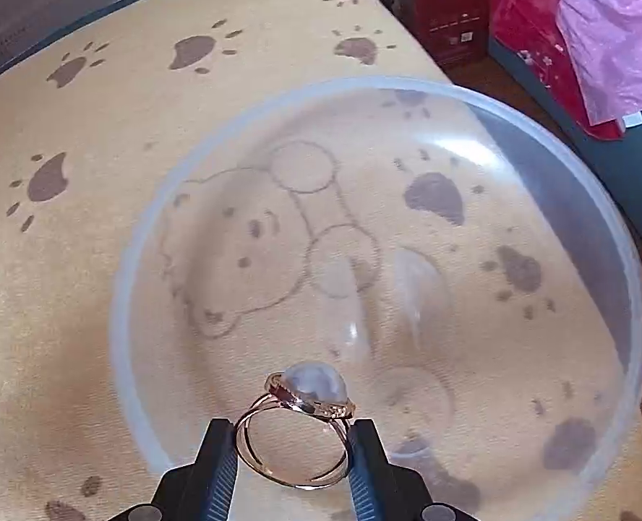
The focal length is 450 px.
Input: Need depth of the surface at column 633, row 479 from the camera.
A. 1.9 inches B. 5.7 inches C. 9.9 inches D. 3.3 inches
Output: B.
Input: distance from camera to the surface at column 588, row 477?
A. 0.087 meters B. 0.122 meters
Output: B.
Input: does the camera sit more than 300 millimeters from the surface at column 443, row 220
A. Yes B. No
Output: B.
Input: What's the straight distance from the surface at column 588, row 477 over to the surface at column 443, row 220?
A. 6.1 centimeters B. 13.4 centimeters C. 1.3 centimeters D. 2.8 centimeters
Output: B.
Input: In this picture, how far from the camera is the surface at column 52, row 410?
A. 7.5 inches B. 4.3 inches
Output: A.
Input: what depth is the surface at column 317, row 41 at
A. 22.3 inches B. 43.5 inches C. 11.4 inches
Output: C.
